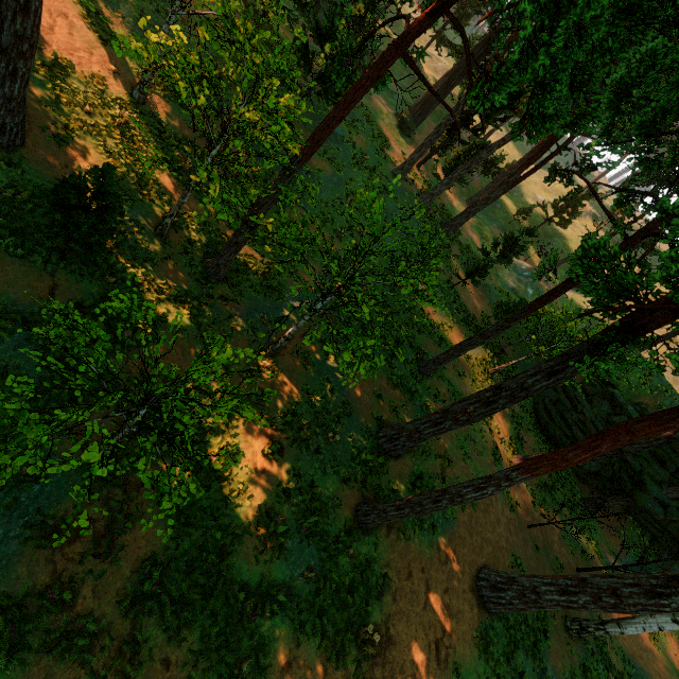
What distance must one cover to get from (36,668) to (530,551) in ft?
65.8

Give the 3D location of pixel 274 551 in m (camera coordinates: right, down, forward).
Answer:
(-1.86, 6.03, 9.67)

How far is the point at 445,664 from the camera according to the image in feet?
37.0

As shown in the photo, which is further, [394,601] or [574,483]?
[574,483]

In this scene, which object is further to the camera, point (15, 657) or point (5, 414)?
point (15, 657)

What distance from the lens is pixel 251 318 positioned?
47.0 ft

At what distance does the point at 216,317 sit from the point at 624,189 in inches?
640

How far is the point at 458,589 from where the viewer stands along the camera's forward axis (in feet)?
42.9

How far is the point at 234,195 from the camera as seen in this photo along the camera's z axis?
11.2 metres

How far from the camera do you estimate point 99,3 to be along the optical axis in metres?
16.4

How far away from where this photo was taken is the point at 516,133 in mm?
9734

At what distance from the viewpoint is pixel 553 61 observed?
8062mm

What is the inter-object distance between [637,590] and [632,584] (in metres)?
0.19

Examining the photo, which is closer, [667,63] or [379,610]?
[667,63]

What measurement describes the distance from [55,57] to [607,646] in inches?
1505

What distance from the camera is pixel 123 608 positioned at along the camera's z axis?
23.6 feet

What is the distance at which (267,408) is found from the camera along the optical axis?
12.3 m

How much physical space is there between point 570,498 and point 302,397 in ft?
78.9

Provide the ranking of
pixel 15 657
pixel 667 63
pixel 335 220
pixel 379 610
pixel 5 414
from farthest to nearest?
pixel 335 220 → pixel 379 610 → pixel 667 63 → pixel 15 657 → pixel 5 414

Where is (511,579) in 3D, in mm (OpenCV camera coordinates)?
(6665, 9290, 13125)

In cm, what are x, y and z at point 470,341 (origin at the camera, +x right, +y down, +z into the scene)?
(646, 8, 1673)

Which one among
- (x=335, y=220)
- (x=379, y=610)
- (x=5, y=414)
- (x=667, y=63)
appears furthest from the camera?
(x=335, y=220)

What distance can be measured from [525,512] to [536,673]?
717cm
